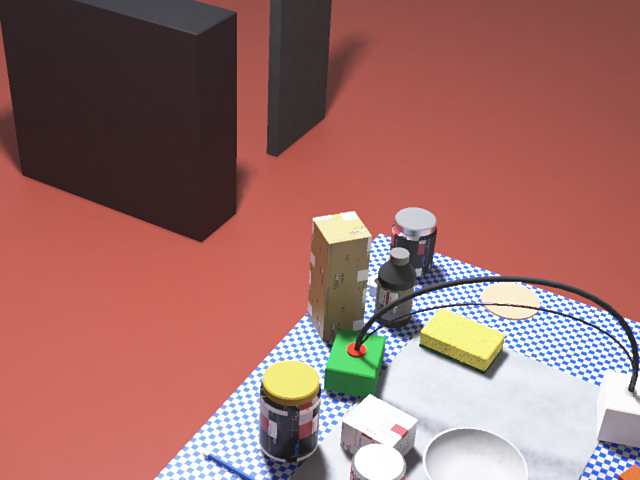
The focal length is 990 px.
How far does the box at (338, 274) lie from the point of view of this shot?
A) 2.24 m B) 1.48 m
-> B
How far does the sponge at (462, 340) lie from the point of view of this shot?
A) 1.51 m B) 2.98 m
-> A
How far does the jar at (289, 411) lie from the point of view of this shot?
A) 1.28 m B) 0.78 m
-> A
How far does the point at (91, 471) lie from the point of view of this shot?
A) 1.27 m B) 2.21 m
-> B
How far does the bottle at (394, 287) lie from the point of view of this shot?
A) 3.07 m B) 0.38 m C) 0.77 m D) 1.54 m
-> D
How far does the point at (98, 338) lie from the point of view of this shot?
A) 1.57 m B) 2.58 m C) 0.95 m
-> B
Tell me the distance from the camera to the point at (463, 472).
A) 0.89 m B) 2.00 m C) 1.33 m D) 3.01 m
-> C
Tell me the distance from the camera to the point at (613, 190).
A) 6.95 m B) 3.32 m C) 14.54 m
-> B
